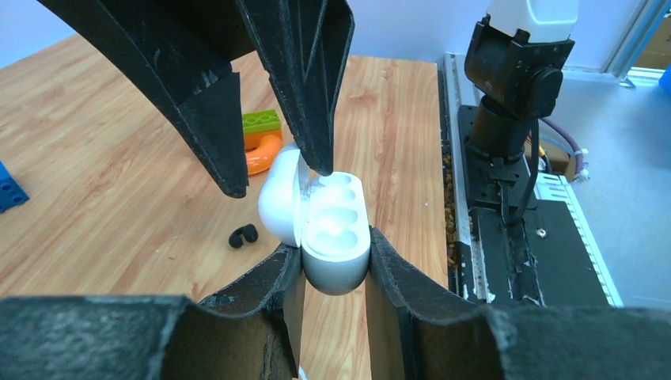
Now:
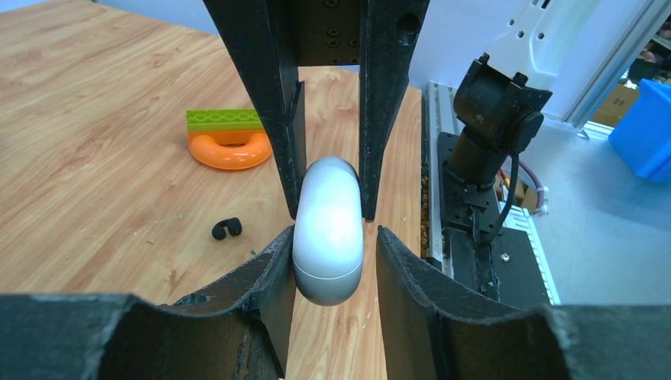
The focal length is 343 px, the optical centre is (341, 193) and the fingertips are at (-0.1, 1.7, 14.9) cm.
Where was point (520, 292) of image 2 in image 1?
[561, 269]
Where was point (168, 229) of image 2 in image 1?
[188, 242]
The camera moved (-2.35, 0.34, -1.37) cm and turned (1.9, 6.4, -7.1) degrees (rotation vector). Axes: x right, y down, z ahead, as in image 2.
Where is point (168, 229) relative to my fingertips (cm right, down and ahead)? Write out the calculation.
Match in image 1: (188, 242)
Lens distortion: small
Without the rotation = (188, 242) rotated by (-1.9, -6.4, 7.1) degrees = (133, 234)
Parallax in x = 133 - 168 = -35 px
Pixels from centre = 133 - 341 = -208 px
Depth = (focal length * move right - pixels from centre * move ahead) / parallax = (343 * (-2.35) - (-208) * (-1.37)) / (-35) = (-806.05 - 284.96) / (-35) = -1091.01 / (-35) = 31.2 cm
Right of the camera = (x - centre x) * depth / focal length = (168 - 341) * 31.2 / 343 = -15.7 cm
Down from the camera = (y - centre y) * depth / focal length = (229 - 193) * 31.2 / 343 = 3.3 cm
Offset = (right, down, depth) - fingertips = (-15.7, 3.3, 31.2) - (-0.1, 1.7, 14.9) = (-15.6, 1.6, 16.3) cm
If I closed now, would that point be between the fingertips? no
